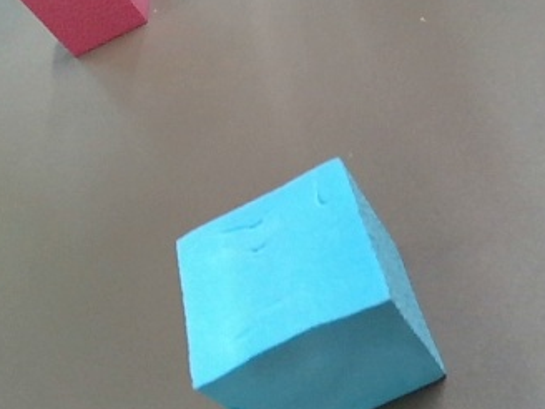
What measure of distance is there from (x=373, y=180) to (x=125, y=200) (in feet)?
0.461

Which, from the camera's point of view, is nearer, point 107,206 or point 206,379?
point 206,379

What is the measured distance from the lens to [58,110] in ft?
1.426

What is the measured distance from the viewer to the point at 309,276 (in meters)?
0.193

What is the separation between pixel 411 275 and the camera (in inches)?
9.60

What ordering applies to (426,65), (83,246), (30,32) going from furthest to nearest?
(30,32) → (83,246) → (426,65)

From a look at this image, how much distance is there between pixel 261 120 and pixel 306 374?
0.558ft

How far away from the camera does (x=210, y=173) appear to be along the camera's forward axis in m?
0.331

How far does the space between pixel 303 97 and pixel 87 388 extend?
0.560ft

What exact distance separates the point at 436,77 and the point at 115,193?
18.0cm

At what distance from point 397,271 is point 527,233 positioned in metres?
0.054

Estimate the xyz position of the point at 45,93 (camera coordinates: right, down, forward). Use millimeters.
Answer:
(-151, -74, 456)

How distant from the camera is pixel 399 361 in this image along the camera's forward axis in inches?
7.91

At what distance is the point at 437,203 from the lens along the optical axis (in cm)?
25.7

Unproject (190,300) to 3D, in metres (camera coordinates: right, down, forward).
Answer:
(-0.026, 0.031, 0.211)

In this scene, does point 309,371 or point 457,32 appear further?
point 457,32

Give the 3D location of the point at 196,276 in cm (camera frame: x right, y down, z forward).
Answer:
(-2.4, 2.4, 21.5)

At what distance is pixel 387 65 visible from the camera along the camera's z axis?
0.316 meters

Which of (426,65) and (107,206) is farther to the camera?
(107,206)

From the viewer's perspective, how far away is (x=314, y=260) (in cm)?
19.6

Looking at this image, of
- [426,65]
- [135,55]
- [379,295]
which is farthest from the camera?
[135,55]

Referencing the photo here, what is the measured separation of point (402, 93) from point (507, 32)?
5.7cm

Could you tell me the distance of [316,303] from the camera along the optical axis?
186 millimetres
